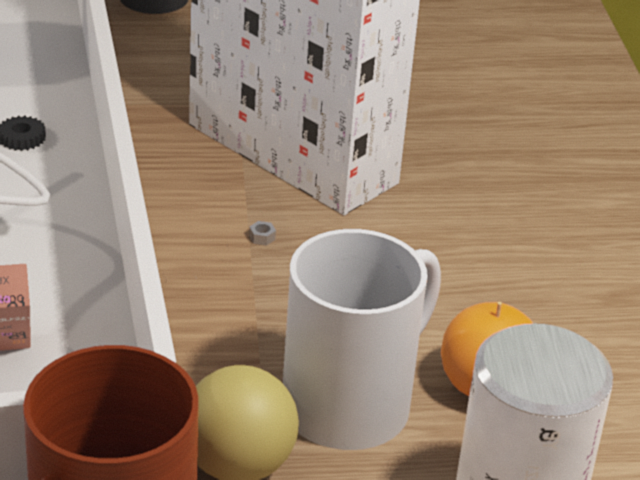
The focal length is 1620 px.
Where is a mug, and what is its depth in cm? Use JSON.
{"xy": [352, 349], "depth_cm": 91.7}
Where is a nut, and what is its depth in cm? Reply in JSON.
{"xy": [262, 233], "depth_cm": 111.7}
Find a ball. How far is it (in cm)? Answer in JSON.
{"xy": [244, 423], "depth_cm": 89.4}
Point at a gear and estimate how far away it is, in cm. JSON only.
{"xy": [22, 133], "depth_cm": 119.0}
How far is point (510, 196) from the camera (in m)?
1.187
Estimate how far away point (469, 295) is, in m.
1.090
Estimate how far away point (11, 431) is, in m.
0.878
